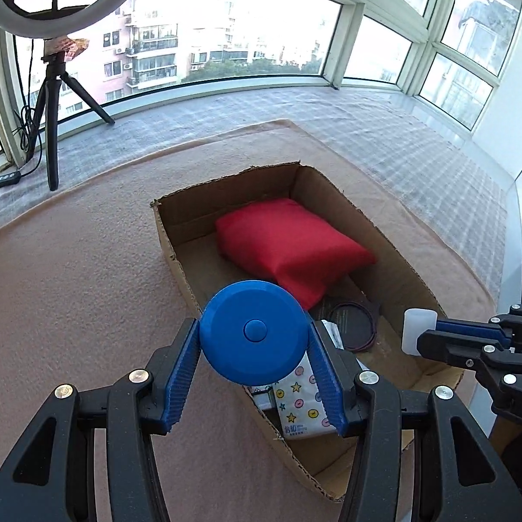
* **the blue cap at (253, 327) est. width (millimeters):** 48
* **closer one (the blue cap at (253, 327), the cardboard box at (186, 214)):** blue cap
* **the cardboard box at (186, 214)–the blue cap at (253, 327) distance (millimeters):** 159
